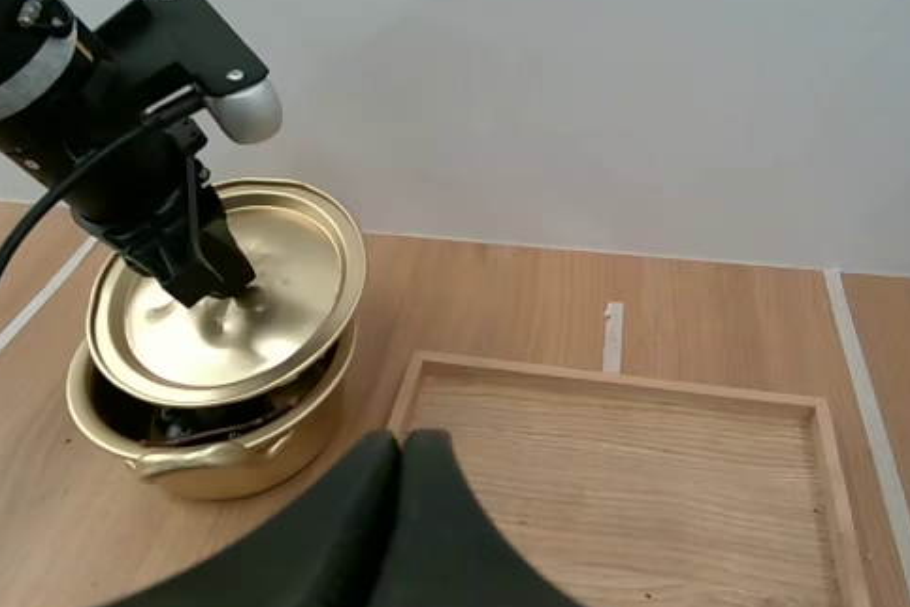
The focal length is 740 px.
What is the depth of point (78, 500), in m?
0.44
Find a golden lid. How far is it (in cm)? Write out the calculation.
Pixel: (221, 351)
Endpoints: (111, 379), (350, 215)
Apparent size = sqrt((350 - 111)^2 + (379 - 215)^2) = 290 px
Actual size: about 16.5 cm
Distance = focal length * actual size / apparent size = 740 * 16.5 / 290 = 42.1 cm
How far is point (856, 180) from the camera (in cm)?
51.5
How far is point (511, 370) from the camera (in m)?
0.47
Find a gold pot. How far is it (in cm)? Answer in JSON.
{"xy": [238, 466], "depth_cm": 37.6}
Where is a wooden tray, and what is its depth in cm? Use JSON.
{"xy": [684, 508], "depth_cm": 41.0}
